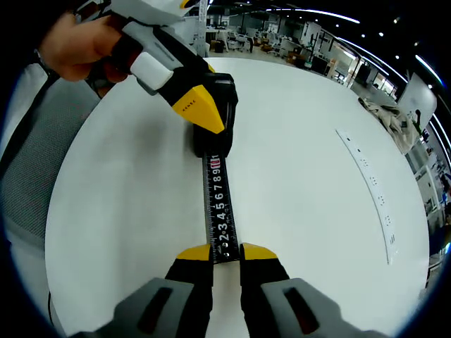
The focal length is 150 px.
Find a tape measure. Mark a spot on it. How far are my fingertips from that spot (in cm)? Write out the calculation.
Where the fingertips would meet: pixel (232, 242), depth ≈ 12.5 cm
Tape measure: pixel (216, 193), depth ≈ 13.8 cm
Ahead = object depth - fingertip depth = 13.8 - 12.5 = 1.3 cm
Right of the fingertips ≈ -1.5 cm
Down from the fingertips ≈ -4.4 cm
Straight-line distance = √(ahead² + right² + down²) = √(1.3² + (-1.5)² + (-4.4)²) = 4.8 cm
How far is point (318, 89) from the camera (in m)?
0.381
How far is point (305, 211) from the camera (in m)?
0.150
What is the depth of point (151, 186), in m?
0.151
